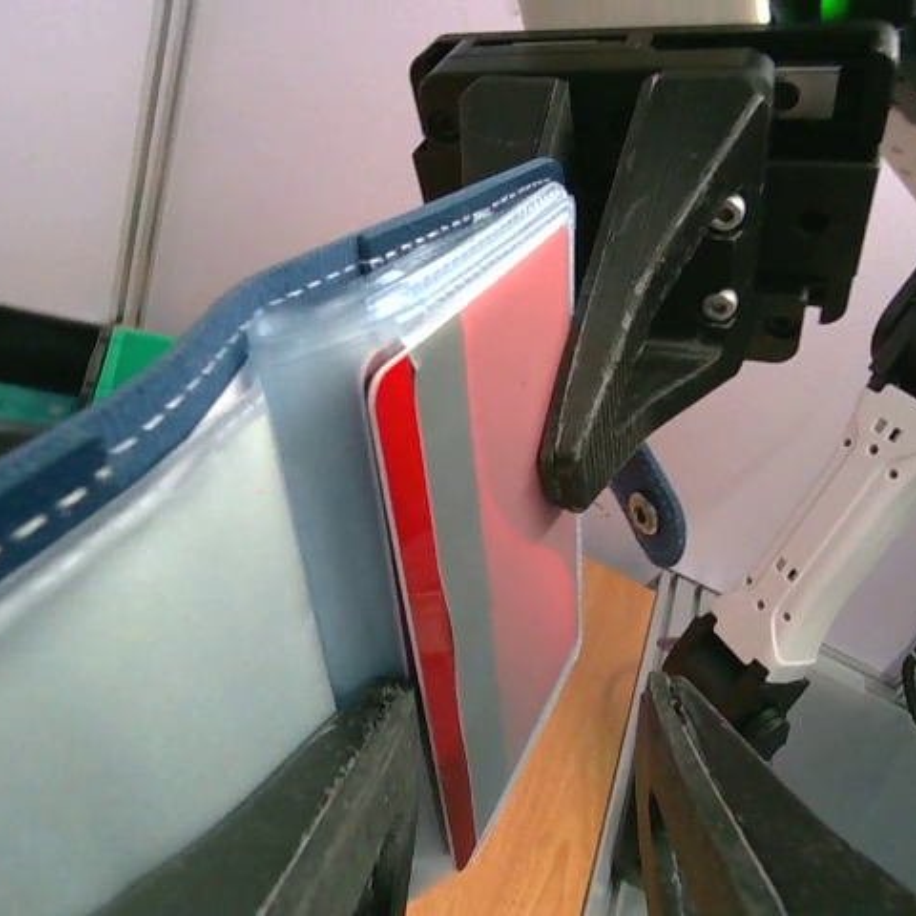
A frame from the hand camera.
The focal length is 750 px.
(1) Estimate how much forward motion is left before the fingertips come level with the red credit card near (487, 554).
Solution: 1.1 cm
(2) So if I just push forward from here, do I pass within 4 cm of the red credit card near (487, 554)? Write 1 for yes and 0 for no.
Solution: 1
